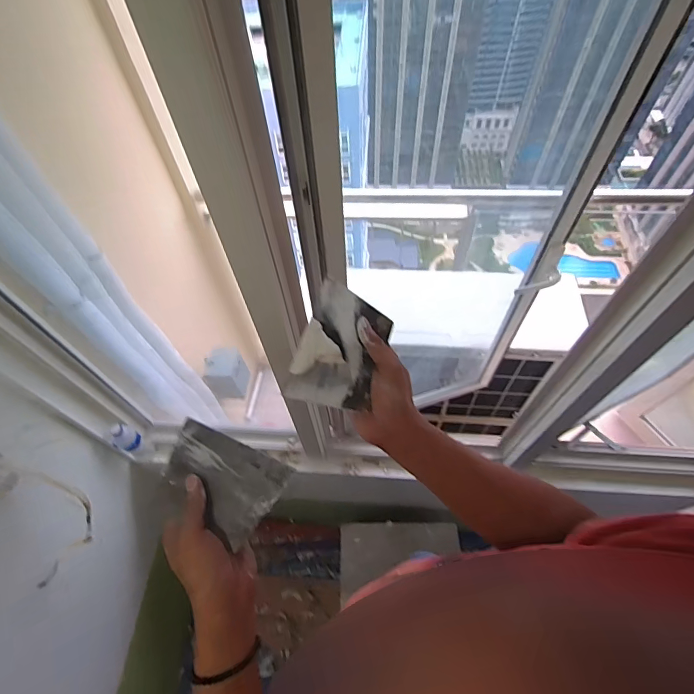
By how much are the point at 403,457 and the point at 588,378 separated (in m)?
0.501

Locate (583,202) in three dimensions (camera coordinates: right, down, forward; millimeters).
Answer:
(425, -259, 749)

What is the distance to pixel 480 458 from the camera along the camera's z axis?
1.436 ft

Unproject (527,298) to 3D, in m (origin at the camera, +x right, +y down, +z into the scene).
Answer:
(0.418, -0.111, 0.960)

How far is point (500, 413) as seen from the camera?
156.9 cm

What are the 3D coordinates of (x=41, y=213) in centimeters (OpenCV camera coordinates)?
(-64.5, -28.2, 86.3)

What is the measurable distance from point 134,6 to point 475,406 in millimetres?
1504

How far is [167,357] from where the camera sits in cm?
139.6

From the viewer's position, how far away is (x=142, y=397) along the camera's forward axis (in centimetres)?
125.3

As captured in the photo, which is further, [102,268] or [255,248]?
[102,268]

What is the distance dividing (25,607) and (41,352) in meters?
0.545

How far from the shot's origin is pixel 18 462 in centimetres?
88.6

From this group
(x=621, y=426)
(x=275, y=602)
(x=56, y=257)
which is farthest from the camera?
(x=621, y=426)

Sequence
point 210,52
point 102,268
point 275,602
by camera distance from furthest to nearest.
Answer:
point 275,602, point 102,268, point 210,52

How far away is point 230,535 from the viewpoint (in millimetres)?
423

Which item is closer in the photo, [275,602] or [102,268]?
[102,268]

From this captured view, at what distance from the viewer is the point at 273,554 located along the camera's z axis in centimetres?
189.8

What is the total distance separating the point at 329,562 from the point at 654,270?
1779 millimetres

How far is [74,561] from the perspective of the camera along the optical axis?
0.974 meters

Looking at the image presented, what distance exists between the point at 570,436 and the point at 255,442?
3.167ft

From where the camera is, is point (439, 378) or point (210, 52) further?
point (439, 378)

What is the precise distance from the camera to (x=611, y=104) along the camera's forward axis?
597mm

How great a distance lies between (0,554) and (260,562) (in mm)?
1218
